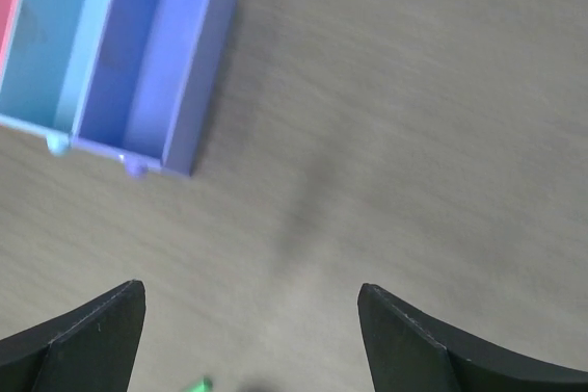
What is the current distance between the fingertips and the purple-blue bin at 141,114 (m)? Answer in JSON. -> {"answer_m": 0.280}
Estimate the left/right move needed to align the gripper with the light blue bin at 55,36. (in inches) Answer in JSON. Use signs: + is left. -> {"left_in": 7.2}
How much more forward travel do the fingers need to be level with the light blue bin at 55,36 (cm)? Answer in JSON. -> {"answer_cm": 29.7}
